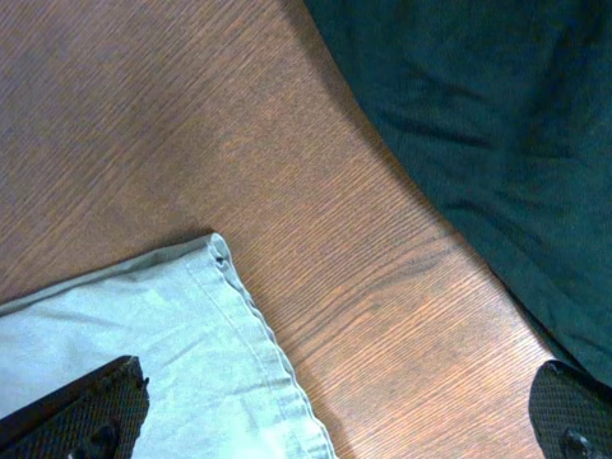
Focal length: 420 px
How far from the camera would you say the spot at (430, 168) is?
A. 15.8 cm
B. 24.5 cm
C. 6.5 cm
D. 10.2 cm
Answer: B
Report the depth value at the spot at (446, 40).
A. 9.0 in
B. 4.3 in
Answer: A
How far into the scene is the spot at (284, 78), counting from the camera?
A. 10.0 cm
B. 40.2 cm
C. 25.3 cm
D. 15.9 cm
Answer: C
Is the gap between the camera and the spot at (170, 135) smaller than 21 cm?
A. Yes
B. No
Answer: B
